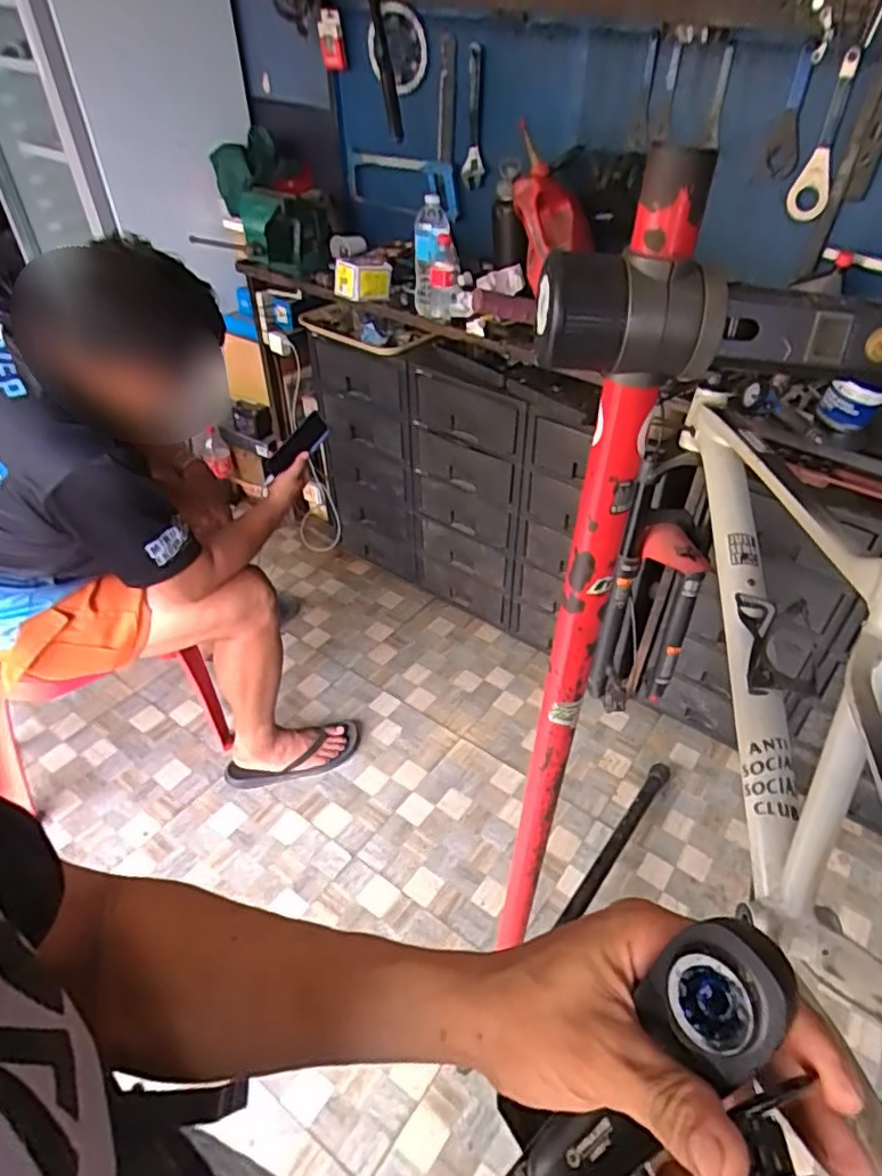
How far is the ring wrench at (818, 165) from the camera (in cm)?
126.0
